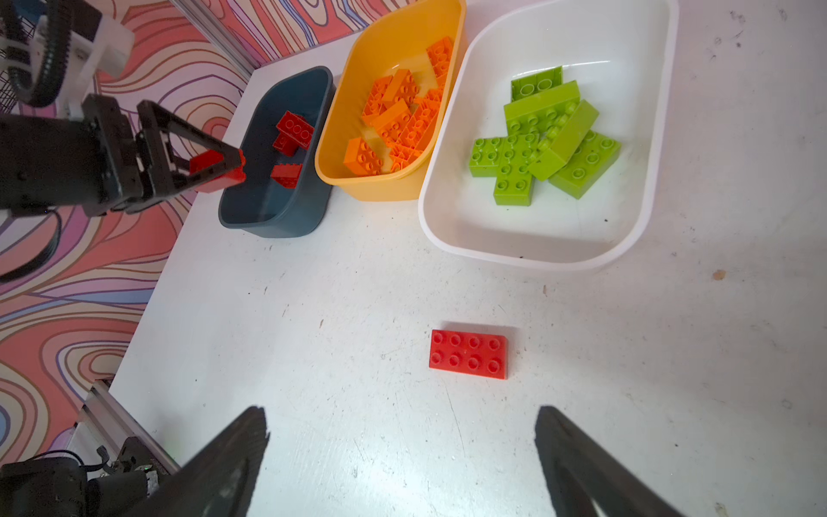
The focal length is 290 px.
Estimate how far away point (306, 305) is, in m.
0.371
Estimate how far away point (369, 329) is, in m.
0.317
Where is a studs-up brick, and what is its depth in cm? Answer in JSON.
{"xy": [463, 352], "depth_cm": 24.7}
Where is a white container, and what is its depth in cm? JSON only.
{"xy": [610, 40], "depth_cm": 26.9}
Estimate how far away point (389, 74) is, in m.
0.438
